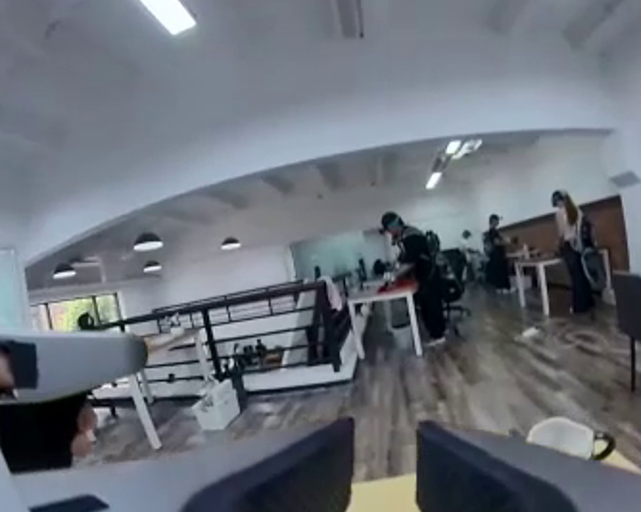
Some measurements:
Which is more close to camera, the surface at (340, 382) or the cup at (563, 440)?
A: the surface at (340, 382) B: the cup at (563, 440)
B: the cup at (563, 440)
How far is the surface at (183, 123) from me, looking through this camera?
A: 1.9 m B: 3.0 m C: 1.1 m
B: 3.0 m
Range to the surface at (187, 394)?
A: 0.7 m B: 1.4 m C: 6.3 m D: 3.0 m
D: 3.0 m
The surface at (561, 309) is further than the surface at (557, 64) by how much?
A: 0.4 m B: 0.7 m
B: 0.7 m
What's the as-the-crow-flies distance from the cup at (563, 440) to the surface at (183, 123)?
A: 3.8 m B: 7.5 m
A: 3.8 m
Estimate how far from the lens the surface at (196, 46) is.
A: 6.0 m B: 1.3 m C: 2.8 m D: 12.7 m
C: 2.8 m
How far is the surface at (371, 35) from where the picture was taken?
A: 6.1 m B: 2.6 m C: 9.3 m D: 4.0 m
B: 2.6 m
